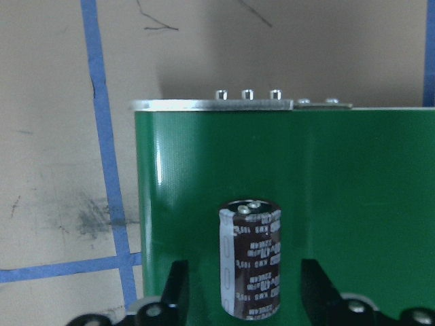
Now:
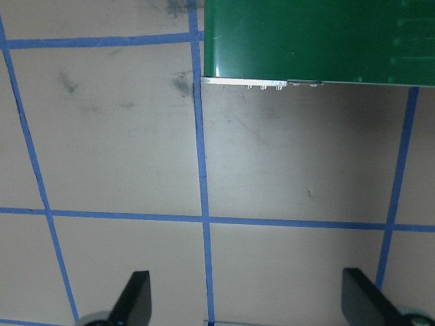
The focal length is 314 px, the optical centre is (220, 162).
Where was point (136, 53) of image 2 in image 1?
[31, 290]
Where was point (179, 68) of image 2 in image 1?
[104, 303]
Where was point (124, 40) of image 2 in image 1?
[11, 273]
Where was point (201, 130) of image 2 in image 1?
out of view
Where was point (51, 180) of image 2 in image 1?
out of view
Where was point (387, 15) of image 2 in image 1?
[406, 265]
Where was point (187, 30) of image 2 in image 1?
[114, 254]
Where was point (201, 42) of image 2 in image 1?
[136, 267]
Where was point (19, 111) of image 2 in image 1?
out of view
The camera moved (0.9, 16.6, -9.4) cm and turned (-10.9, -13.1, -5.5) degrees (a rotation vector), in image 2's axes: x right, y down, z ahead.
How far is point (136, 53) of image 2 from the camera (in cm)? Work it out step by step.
In image 1: (31, 290)
Lens distortion: small
Corrected for the turn = (31, 290) rotated by (10.9, 13.1, 5.5) degrees = (118, 203)
Shift in y = 203 - 53 = 150 px
Pixels from centre = 203 - 162 = 41 px
Depth = (focal length * move down - pixels from centre * move ahead) / shift = (314 * 16.6 - 41 * (-9.4)) / 150 = (5212.4 - (-385.4)) / 150 = 5597.8 / 150 = 37.3 cm
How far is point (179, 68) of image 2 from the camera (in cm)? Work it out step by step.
In image 1: (104, 303)
Lens distortion: small
Corrected for the turn = (104, 303) rotated by (10.9, 13.1, 5.5) degrees = (176, 223)
Shift in y = 223 - 68 = 155 px
Pixels from centre = 223 - 162 = 61 px
Depth = (focal length * move down - pixels from centre * move ahead) / shift = (314 * 16.6 - 61 * (-9.4)) / 155 = (5212.4 - (-573.4)) / 155 = 5785.8 / 155 = 37.3 cm
